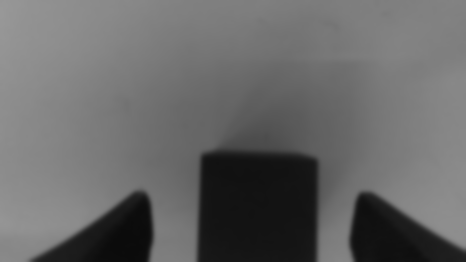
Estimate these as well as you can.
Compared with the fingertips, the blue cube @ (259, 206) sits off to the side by 0.2 inches to the right.
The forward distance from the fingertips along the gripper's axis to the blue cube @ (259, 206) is 0.6 inches.
